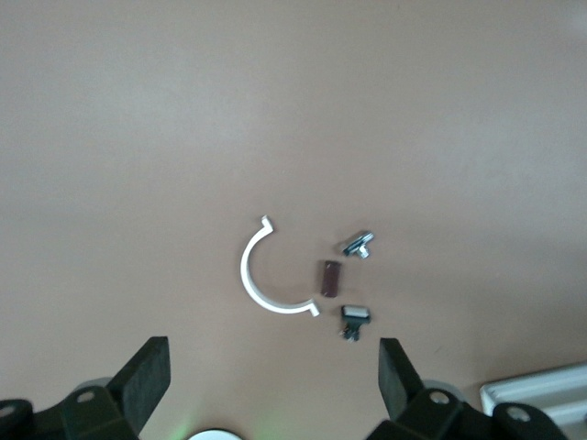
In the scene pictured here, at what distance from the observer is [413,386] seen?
114 mm

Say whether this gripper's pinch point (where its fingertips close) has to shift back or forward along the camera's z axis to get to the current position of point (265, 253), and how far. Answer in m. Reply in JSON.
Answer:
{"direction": "forward", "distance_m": 0.474}

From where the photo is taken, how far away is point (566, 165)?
0.606 meters

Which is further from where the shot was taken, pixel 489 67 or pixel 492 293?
pixel 492 293

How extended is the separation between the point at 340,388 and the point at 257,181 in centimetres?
42.5

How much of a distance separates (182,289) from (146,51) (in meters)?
0.412

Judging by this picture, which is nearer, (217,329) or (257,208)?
(257,208)

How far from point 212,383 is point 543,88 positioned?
31.09 inches

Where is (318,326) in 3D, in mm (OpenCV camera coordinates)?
(42, 192, 662)

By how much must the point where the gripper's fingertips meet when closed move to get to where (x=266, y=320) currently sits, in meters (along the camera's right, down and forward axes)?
(-0.045, 0.117, 0.497)

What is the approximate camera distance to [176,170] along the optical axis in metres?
0.614

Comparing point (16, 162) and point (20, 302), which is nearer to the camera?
point (16, 162)

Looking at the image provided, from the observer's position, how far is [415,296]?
2.135ft

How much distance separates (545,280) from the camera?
25.37 inches

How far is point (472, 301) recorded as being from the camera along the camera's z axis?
65.2 cm

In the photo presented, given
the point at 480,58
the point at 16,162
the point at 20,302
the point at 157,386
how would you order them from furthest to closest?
1. the point at 20,302
2. the point at 16,162
3. the point at 480,58
4. the point at 157,386

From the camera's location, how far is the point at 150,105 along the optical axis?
595mm

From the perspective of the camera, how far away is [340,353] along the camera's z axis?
0.672 metres

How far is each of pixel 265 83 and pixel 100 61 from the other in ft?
0.906

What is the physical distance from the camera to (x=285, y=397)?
0.689 m

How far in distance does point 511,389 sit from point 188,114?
762mm

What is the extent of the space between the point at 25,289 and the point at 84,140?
30.3 cm

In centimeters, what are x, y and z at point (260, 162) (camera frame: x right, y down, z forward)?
(-6.1, -10.5, 61.0)

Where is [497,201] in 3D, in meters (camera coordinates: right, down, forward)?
(0.352, -0.040, 0.618)

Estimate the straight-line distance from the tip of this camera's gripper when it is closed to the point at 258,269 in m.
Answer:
0.483

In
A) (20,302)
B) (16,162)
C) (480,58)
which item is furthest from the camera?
(20,302)

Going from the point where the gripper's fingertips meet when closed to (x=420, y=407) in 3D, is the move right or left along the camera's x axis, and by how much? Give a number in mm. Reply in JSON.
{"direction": "right", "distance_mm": 46}
